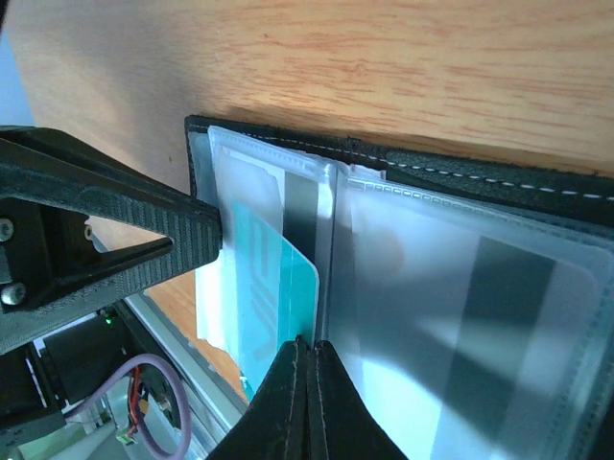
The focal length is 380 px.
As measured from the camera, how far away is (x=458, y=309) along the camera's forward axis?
78 millimetres

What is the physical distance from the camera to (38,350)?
0.30 metres

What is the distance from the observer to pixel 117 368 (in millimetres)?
323

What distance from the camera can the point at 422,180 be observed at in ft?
0.25

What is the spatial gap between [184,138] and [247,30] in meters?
0.07

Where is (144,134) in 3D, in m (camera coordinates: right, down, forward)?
(-0.082, -0.048, 0.194)

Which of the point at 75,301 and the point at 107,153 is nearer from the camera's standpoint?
the point at 75,301

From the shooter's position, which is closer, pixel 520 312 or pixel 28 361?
pixel 520 312

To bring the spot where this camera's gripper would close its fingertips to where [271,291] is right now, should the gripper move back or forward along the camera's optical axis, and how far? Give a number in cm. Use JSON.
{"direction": "forward", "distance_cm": 1.9}

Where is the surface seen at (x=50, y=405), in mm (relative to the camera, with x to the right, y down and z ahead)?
(-193, 136, 284)

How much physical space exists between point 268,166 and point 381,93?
0.131 ft

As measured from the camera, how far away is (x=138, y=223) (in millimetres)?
122

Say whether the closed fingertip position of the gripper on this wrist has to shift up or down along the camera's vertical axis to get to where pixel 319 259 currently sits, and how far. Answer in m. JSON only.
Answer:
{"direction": "up", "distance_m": 0.025}

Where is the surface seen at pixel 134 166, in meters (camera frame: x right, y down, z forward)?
(-0.099, -0.036, 0.220)

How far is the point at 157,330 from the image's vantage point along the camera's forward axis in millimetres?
296

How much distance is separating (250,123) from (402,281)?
71 mm

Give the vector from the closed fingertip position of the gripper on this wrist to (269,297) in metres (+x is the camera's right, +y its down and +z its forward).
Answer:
(-0.011, -0.012, 0.020)

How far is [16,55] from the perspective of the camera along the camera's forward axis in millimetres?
384

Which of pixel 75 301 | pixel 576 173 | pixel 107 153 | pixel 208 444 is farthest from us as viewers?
pixel 208 444

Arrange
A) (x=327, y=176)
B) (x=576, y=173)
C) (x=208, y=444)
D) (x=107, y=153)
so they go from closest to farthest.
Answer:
1. (x=576, y=173)
2. (x=327, y=176)
3. (x=107, y=153)
4. (x=208, y=444)

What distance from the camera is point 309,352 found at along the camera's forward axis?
0.286 ft

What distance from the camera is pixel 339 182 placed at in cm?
9.3

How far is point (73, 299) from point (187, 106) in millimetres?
82

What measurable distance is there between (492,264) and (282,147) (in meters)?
0.07

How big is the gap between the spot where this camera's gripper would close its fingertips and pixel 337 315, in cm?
1.8

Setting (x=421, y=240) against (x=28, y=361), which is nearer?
(x=421, y=240)

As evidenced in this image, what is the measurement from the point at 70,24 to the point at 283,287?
0.23 meters
